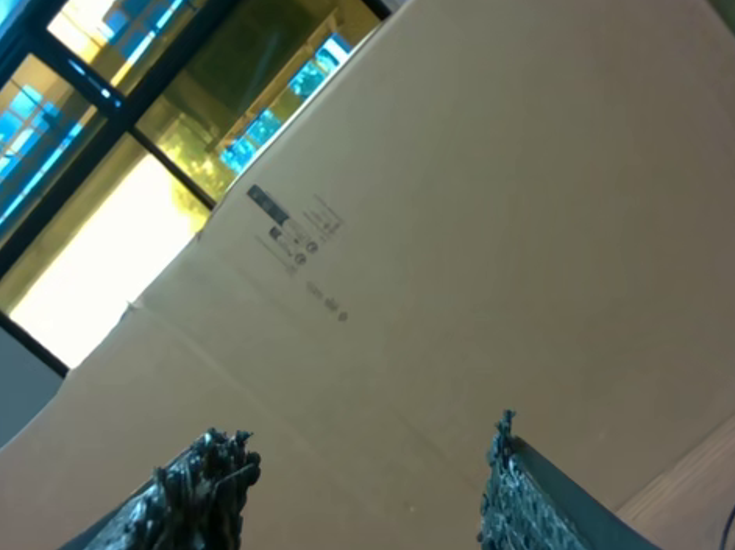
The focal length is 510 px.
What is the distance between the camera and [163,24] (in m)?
2.574

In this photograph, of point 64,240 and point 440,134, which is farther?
point 64,240

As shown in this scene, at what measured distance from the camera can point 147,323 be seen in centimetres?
75.4

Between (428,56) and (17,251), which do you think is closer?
(428,56)

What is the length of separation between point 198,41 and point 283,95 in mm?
502

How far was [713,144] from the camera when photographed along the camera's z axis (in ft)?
2.184

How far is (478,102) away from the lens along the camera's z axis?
2.174ft

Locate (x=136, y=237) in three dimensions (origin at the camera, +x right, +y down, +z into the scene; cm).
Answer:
(-126.4, -20.5, 276.8)

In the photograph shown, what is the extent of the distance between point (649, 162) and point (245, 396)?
66.4cm

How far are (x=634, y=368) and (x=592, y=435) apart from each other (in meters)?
0.120

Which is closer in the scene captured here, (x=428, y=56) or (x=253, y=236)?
(x=428, y=56)

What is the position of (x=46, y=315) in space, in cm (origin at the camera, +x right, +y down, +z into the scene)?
(-180.6, 22.8, 283.3)

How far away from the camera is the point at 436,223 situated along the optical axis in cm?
70.2

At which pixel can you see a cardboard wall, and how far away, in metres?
(500,229), 0.700 metres

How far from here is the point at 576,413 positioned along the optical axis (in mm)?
753

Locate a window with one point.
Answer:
(64,137)

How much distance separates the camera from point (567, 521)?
6.2cm

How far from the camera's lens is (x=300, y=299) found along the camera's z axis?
73.7cm

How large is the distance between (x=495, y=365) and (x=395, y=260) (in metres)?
0.215
